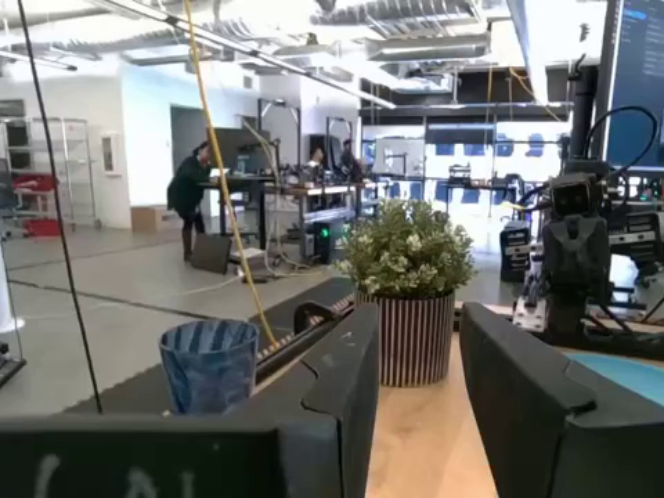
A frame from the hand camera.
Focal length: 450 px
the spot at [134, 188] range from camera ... 5.88 metres
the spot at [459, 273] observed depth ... 0.55 metres
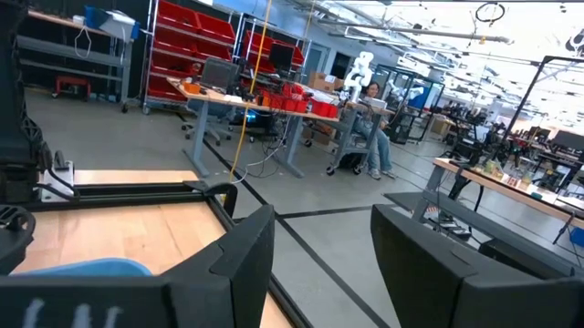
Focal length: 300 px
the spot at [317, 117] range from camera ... 3.16 metres
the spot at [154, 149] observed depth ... 2.93 metres
